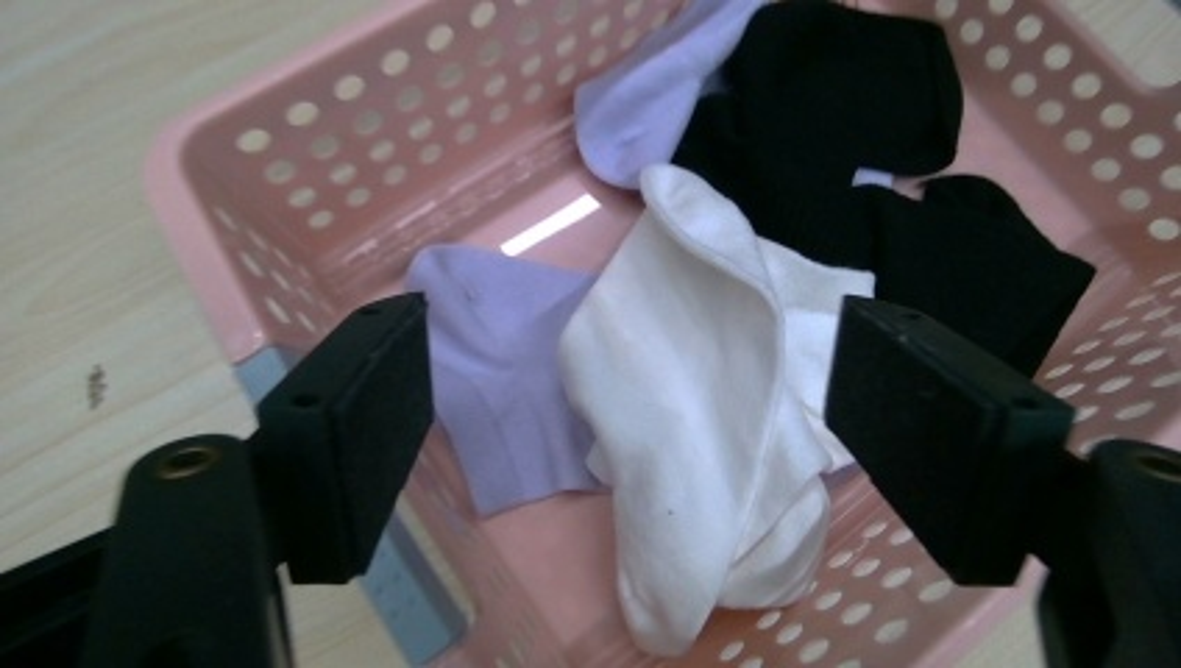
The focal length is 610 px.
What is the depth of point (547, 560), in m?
0.206
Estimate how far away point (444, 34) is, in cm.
17.6
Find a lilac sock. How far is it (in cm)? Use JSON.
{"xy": [502, 299], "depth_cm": 22.2}
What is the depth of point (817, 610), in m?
0.172
